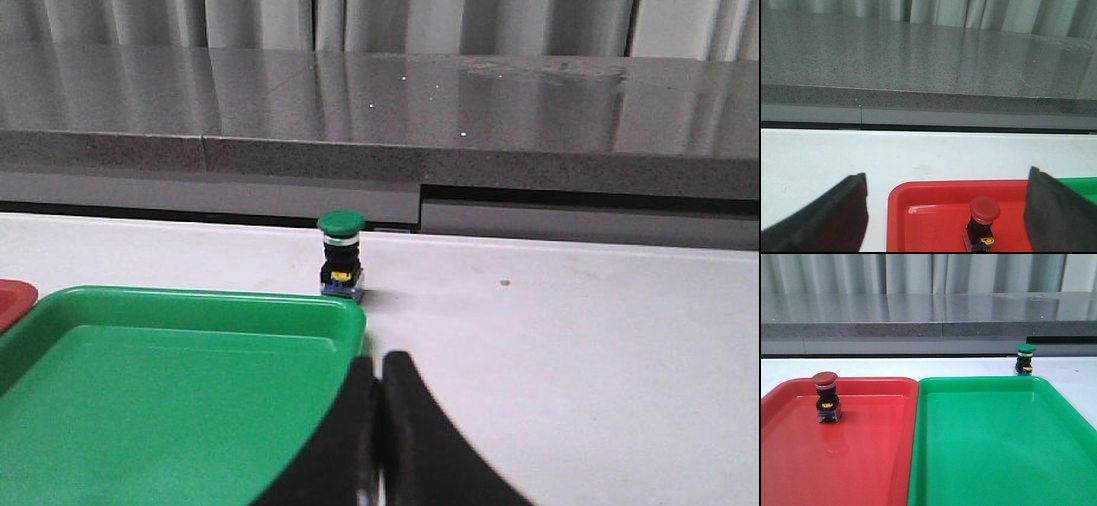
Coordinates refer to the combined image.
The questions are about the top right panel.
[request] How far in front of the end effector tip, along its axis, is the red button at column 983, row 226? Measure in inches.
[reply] 7.7 inches
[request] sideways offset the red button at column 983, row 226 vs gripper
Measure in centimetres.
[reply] Right by 5.0 centimetres
